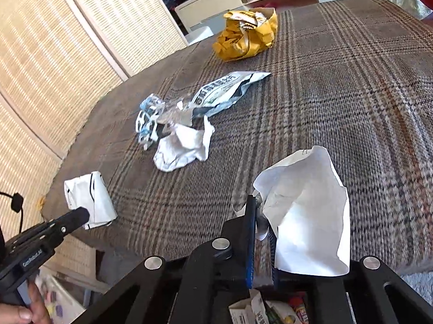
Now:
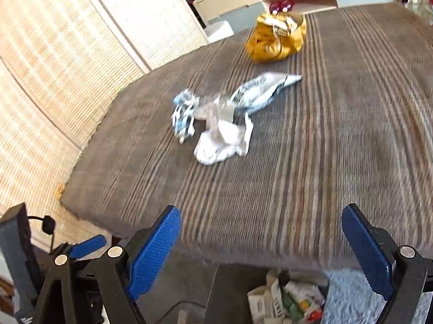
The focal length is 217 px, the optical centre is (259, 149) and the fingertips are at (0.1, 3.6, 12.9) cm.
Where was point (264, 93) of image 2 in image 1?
[226, 92]
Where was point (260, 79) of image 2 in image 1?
[225, 78]
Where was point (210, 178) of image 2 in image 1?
[169, 187]
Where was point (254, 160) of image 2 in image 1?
[214, 165]
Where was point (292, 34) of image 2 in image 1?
[258, 27]
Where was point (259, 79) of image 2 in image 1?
[224, 78]
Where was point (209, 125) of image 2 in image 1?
[170, 130]
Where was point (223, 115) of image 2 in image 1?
[183, 118]
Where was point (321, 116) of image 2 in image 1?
[290, 114]
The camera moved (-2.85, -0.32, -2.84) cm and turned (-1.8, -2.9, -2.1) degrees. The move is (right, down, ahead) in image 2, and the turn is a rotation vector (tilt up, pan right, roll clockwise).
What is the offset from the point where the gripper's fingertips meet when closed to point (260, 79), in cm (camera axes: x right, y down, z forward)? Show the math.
Same point in image 1: (225, 78)
Lens distortion: too large to triangulate
Estimated depth ≈ 30.0 cm
Right of the camera ≈ 0.2 cm
Down from the camera ≈ -10.0 cm
From the fingertips = (right, down, depth) − fingertips = (0.2, -10.0, 30.0) − (0.1, 3.6, 12.9) = (0.1, -13.6, 17.1) cm
Between the fingers? no
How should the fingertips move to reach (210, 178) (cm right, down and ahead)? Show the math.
Same point in image 1: (169, 187)
Lens distortion: too large to triangulate
Estimated depth ≈ 24.8 cm
Right of the camera = (x − centre x) × depth ÷ focal length = (210 − 259) × 24.8 ÷ 217 = -5.6 cm
Down from the camera = (y − centre y) × depth ÷ focal length = (178 − 149) × 24.8 ÷ 217 = 3.3 cm
From the fingertips = (right, down, depth) − fingertips = (-5.6, 3.3, 24.8) − (0.1, 3.6, 12.9) = (-5.7, -0.3, 11.9) cm
Between the fingers? no
